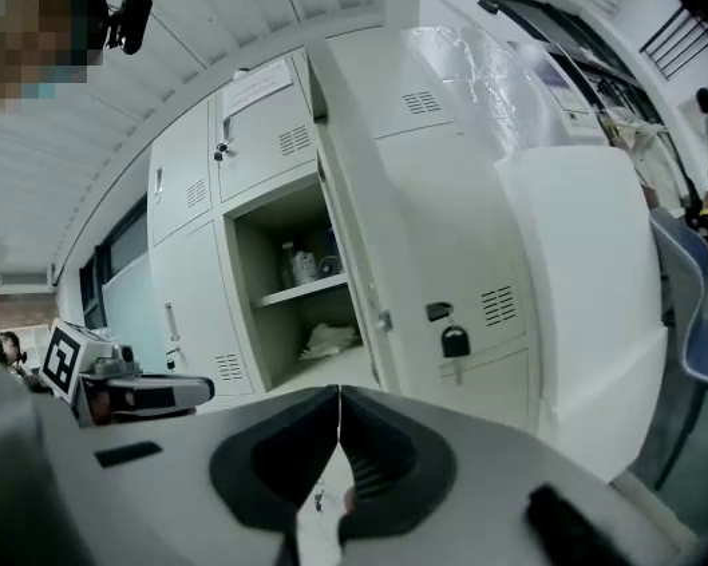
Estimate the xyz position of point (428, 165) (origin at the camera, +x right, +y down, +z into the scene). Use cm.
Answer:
(14.4, -22.2, 34.6)

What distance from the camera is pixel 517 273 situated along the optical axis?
328mm

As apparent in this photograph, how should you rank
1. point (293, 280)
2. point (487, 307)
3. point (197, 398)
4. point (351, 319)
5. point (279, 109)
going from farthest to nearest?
point (351, 319) → point (293, 280) → point (279, 109) → point (487, 307) → point (197, 398)

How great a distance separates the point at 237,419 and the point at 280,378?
0.47 meters

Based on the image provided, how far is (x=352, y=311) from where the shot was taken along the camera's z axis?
75.1cm

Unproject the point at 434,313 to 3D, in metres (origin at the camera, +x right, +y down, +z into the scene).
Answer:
(0.140, 0.053, 0.342)

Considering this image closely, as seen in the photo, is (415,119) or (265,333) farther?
(265,333)

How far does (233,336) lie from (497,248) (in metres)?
0.56

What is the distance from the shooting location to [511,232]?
329mm

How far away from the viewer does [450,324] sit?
340 millimetres

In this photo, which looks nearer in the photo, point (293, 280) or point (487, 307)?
point (487, 307)

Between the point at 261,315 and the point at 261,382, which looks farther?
the point at 261,315

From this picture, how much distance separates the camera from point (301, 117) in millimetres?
384

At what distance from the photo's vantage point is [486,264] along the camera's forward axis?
0.33 m

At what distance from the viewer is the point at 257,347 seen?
1.355ft

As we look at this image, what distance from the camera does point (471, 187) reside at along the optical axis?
0.34 m

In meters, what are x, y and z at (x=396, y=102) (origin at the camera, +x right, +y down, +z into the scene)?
(0.101, -0.395, 0.358)

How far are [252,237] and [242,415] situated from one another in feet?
1.84

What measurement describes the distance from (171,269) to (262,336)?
31.8 centimetres

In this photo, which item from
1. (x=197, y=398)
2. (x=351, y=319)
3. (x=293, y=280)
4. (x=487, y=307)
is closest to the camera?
(x=197, y=398)

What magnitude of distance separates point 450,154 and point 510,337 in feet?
1.20

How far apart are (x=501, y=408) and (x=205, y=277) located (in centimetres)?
72.0

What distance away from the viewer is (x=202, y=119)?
423 millimetres
